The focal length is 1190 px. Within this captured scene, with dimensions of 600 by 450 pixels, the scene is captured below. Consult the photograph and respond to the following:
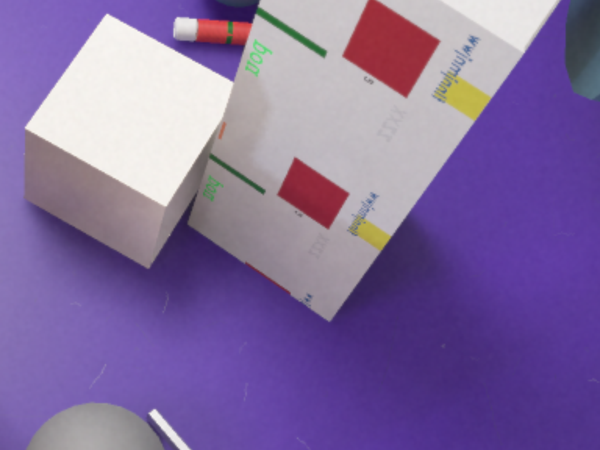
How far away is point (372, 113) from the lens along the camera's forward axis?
36.8 centimetres

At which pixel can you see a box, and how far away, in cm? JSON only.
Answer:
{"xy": [380, 61], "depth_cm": 34.7}

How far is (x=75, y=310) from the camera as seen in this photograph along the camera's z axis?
47.1 cm

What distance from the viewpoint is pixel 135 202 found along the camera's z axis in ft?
1.448

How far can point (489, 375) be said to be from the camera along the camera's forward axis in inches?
19.68

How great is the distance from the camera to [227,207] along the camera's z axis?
0.466 meters
